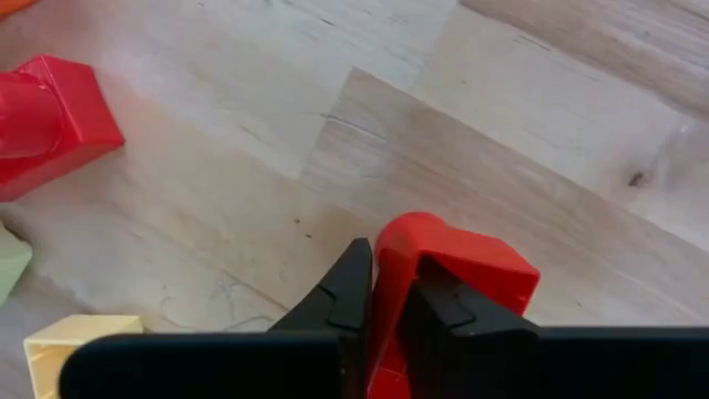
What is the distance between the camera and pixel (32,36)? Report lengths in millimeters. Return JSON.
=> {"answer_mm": 134}
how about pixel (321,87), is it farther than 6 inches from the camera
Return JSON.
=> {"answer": false}
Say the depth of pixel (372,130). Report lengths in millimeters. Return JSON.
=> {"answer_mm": 118}
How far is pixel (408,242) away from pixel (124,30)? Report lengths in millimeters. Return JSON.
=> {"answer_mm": 124}
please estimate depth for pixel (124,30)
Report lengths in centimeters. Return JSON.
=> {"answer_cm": 12.7}
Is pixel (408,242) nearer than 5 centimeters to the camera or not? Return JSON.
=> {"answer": false}
